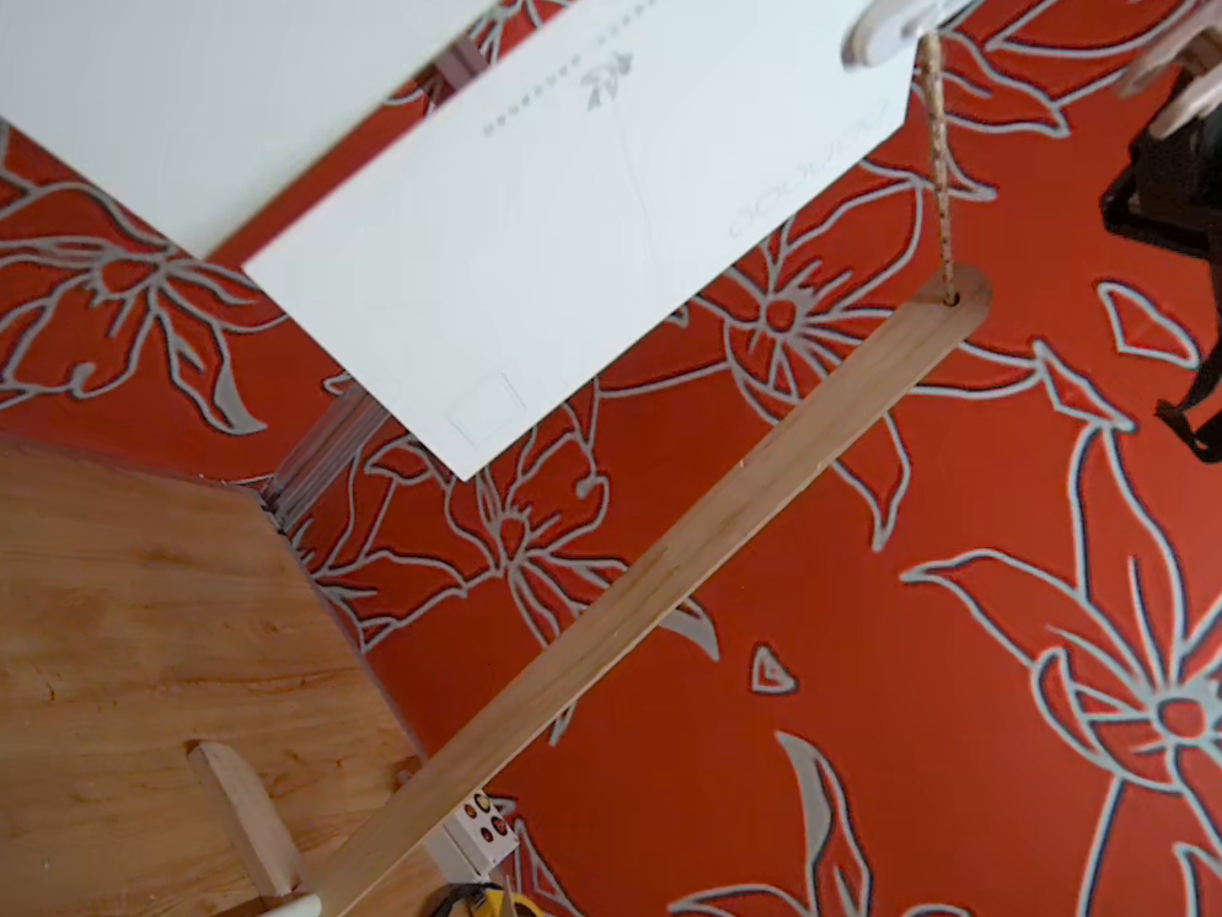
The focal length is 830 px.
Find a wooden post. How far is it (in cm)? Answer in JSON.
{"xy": [917, 337], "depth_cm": 35.4}
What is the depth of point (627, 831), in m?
0.714
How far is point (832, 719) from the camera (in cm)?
66.2
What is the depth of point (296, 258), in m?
0.134
